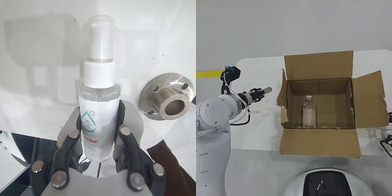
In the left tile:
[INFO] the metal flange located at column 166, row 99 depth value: 9 centimetres
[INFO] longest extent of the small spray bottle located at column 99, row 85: 14 centimetres
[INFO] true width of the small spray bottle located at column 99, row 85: 4 centimetres
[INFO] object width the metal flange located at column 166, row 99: 6 centimetres
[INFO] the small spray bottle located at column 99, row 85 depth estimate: 9 centimetres
